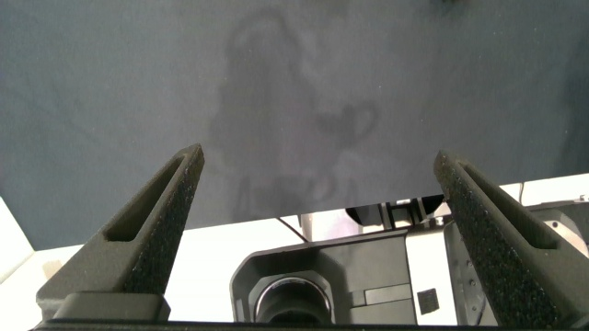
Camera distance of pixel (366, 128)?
0.282 metres

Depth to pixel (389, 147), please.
0.292 metres

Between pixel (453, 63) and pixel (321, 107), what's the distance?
0.124 metres

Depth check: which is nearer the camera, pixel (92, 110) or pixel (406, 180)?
pixel (92, 110)

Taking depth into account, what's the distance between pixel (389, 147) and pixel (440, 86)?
0.071 metres

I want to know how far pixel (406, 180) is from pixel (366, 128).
0.074 metres

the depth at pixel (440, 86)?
0.273 metres

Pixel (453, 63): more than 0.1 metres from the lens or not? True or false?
true

